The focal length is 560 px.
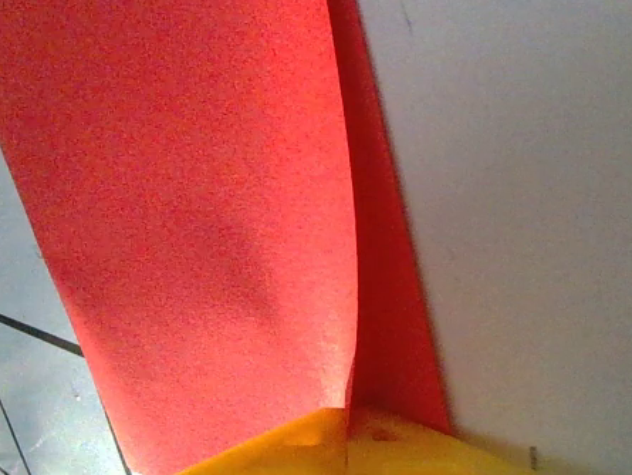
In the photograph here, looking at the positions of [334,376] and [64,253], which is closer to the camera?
[334,376]

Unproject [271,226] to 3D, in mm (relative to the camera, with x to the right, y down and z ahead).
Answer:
(-7, -2, 87)

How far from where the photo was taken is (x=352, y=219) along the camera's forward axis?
3.03 inches

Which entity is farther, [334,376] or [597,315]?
[334,376]

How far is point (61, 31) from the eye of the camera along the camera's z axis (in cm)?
10.3

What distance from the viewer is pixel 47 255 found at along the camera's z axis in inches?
5.47

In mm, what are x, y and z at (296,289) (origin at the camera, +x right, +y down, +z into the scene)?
(-3, 8, 89)

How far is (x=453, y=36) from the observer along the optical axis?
60 mm

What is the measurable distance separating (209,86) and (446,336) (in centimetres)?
5.0

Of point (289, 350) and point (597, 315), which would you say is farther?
point (289, 350)

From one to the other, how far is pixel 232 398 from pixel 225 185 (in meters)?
0.045

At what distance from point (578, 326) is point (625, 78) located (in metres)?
0.028

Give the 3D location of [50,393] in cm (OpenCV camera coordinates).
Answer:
(-8.9, 5.2, 19.1)

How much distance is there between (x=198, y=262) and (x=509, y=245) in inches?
2.28

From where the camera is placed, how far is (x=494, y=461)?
0.070 metres

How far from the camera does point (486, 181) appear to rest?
64 millimetres

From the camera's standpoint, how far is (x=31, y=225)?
13.9 cm

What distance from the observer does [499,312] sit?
69 millimetres

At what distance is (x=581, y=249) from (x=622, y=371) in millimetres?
15

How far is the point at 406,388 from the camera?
83 millimetres

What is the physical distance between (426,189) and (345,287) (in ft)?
0.068

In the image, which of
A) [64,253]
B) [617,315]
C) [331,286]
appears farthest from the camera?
[64,253]

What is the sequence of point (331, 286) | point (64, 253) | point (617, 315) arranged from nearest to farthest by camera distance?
point (617, 315), point (331, 286), point (64, 253)
